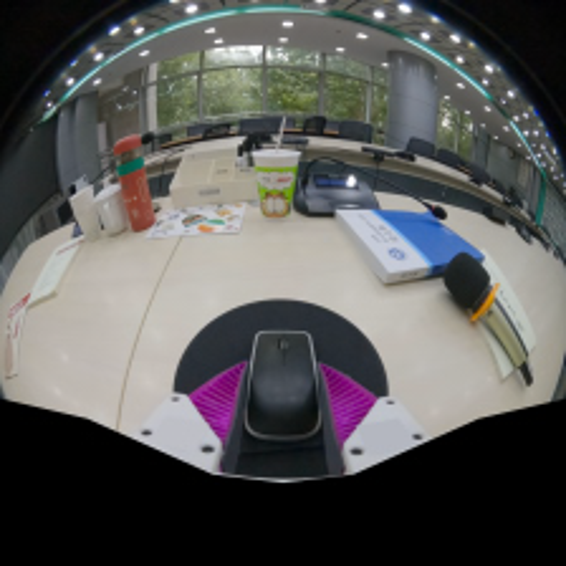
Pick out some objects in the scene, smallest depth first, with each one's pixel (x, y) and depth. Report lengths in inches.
round black mouse pad: [226, 342], 8.7 in
red bottle: [127, 152], 11.7 in
blue and white book: [397, 246], 12.9 in
green and white cup: [276, 170], 13.7 in
white mug: [109, 205], 13.8 in
colorful sticker sheet: [210, 218], 17.3 in
black chair: [218, 130], 83.7 in
black chair: [314, 125], 87.4 in
black chair: [349, 130], 93.4 in
black chair: [415, 145], 95.9 in
black chair: [195, 130], 123.5 in

